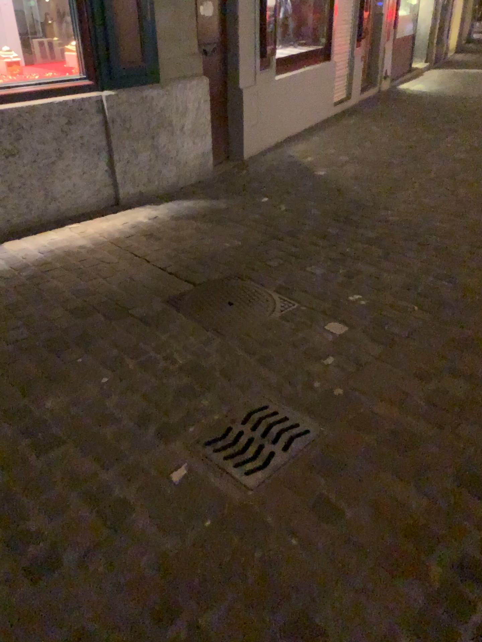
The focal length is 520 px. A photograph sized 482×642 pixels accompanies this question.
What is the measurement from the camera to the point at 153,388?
2.09 meters

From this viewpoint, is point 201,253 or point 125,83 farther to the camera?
point 125,83

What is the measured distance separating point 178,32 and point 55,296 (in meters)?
2.42

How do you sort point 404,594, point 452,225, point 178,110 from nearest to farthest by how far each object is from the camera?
point 404,594 → point 452,225 → point 178,110

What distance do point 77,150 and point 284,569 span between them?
310 centimetres

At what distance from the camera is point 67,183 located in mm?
3633

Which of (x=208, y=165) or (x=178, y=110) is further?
(x=208, y=165)

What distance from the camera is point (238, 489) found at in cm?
164

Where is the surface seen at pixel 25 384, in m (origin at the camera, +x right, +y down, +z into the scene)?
(-0.86, 0.28, 2.11)

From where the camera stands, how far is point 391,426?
190 centimetres

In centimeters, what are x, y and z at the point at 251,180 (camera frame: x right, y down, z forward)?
(10, -116, 457)

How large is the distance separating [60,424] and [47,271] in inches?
54.4

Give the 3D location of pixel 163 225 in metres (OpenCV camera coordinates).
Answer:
(-0.53, -0.62, 3.65)

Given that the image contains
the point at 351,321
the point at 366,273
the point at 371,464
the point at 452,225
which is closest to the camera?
the point at 371,464

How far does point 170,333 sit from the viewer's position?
2.45m

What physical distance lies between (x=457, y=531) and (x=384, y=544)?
217mm

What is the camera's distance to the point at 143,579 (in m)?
1.36

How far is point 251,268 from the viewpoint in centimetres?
307

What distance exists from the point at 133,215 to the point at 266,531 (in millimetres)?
2830

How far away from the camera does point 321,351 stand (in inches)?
92.4

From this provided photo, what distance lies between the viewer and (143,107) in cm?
383

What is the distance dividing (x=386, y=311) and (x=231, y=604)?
1.72 metres

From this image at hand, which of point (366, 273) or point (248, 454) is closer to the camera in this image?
point (248, 454)
